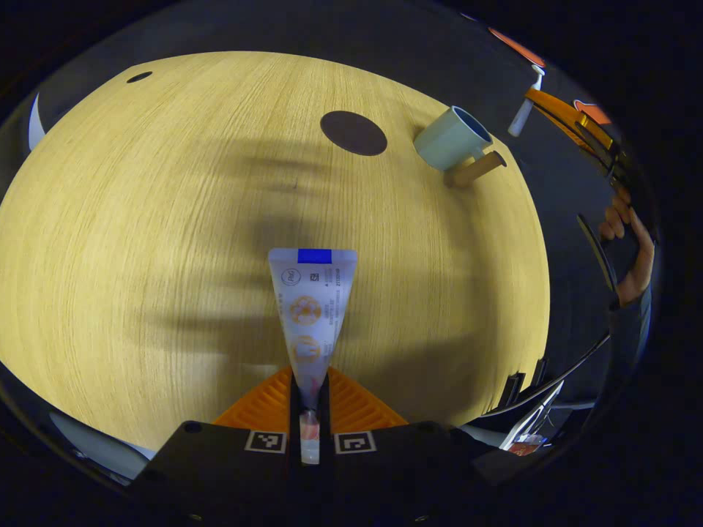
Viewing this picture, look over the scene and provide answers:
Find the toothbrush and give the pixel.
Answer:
(522, 113)

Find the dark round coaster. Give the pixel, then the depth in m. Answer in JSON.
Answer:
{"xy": [354, 132], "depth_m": 0.273}

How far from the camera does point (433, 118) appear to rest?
37.5cm

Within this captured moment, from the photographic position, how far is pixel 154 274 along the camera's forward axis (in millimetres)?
150

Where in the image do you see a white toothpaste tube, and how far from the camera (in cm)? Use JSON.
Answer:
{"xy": [312, 307], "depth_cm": 10.3}

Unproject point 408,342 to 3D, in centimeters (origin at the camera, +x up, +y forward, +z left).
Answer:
(-9.7, 24.1, -6.6)

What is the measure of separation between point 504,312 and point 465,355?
0.128 meters

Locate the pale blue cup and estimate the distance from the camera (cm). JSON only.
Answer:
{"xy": [449, 137], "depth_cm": 26.5}

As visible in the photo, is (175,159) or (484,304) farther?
(484,304)

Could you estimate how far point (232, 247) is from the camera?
7.31 inches

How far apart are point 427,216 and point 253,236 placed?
21.5 cm

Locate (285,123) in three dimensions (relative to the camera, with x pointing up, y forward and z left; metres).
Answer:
(0.200, 0.236, 0.072)

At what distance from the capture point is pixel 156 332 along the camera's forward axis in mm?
142

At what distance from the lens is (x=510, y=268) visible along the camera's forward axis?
0.364 meters

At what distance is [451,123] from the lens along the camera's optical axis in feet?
0.804

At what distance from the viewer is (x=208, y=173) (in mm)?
187

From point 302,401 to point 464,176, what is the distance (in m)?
0.370

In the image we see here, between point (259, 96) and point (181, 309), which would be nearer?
point (181, 309)

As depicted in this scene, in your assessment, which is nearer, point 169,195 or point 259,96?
point 169,195

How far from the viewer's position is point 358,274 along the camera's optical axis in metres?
0.231

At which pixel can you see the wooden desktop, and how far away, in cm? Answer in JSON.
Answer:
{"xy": [134, 241], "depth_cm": 14.4}

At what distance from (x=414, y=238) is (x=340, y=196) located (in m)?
0.103
